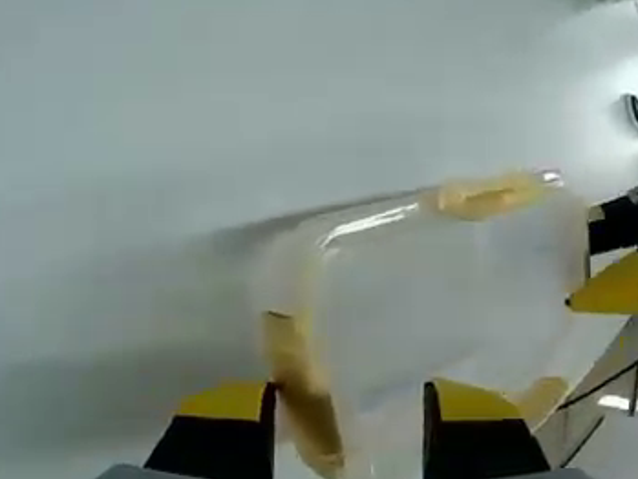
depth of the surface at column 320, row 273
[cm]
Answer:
about 18.9 cm
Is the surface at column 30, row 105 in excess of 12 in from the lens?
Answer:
no
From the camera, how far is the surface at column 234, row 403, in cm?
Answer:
about 9.8 cm
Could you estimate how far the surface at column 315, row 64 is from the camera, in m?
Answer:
about 0.190 m
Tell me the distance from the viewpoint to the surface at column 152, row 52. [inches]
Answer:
about 6.0 in
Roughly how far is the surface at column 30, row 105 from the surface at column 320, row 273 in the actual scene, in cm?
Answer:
about 16.0 cm
